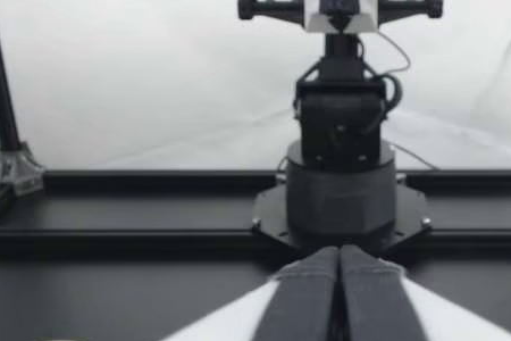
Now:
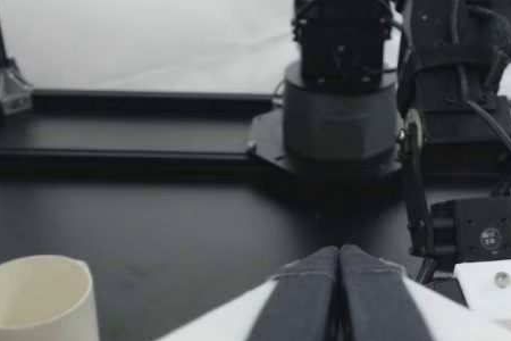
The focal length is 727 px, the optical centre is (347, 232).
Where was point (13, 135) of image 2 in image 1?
[24, 217]
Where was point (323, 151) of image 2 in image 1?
[325, 227]
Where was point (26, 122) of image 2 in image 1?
[38, 203]
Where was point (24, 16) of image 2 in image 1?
[36, 101]
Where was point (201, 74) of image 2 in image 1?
[206, 151]
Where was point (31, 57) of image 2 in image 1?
[43, 140]
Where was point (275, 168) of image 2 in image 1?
[278, 244]
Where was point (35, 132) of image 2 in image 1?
[47, 213]
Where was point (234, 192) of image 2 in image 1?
[239, 269]
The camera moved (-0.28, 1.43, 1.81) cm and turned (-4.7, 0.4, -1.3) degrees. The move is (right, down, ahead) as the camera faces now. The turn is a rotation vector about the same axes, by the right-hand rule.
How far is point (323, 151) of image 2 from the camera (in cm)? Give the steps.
Match in image 1: (325, 227)
Lens distortion: small
With the camera's turn undone = (325, 227) rotated by (4.7, -0.4, 1.3) degrees = (321, 167)
Parallax in y = 167 - 151 = 16 px
Pixels from centre = 167 - 232 = -65 px
Depth = (focal length · move down - pixels from centre · move ahead) / parallax = (727 · 1.43 - (-65) · 1.81) / 16 = (1039.61 - (-117.65)) / 16 = 1157.26 / 16 = 72.3 cm
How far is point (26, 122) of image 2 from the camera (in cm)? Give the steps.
Match in image 1: (38, 203)
Lens distortion: small
With the camera's turn undone = (38, 203) rotated by (4.7, -0.4, 1.3) degrees = (31, 136)
Parallax in y = 136 - 122 = 14 px
Pixels from centre = 136 - 232 = -96 px
Depth = (focal length · move down - pixels from centre · move ahead) / parallax = (727 · 1.43 - (-96) · 1.81) / 14 = (1039.61 - (-173.76)) / 14 = 1213.37 / 14 = 86.7 cm
